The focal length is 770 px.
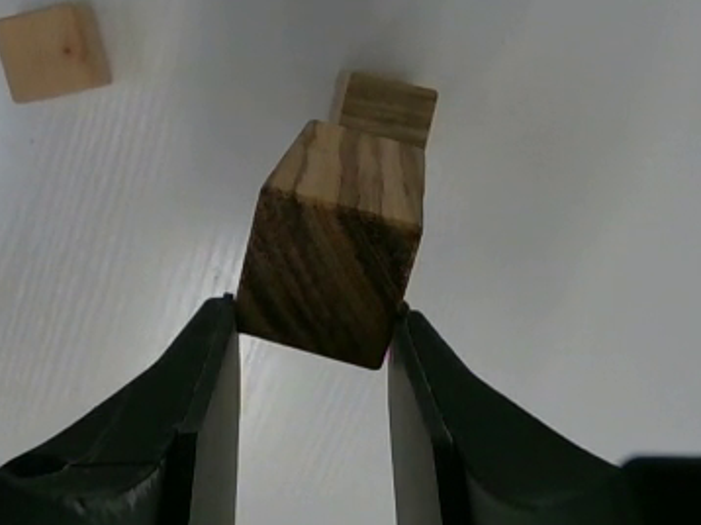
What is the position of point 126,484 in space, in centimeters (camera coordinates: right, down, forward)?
(-2.0, 2.0, 6.9)

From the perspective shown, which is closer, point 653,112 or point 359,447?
point 653,112

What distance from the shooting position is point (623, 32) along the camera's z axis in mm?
305

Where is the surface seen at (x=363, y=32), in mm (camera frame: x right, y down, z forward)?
(5, -90, 297)

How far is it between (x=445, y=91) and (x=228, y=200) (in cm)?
9.7

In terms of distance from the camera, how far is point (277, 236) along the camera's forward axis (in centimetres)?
13.5

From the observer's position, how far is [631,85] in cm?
31.0

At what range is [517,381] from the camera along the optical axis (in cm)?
33.8

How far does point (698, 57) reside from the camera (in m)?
0.31

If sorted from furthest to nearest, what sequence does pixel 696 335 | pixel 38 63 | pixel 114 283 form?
pixel 696 335, pixel 114 283, pixel 38 63

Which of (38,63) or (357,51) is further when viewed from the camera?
(357,51)

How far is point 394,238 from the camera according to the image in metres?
0.13

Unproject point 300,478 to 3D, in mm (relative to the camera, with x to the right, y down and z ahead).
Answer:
(-22, 94, 341)

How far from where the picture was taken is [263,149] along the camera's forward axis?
30.5 cm

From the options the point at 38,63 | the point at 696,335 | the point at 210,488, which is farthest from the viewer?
the point at 696,335

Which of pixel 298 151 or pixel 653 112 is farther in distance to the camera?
pixel 653 112

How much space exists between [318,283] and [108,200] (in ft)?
0.64

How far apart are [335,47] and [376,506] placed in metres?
0.20

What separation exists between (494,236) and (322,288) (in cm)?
19.5

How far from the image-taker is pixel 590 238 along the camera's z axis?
0.32m

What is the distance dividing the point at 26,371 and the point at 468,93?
8.48 inches

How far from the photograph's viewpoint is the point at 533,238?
0.32 metres

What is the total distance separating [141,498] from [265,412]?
270 mm
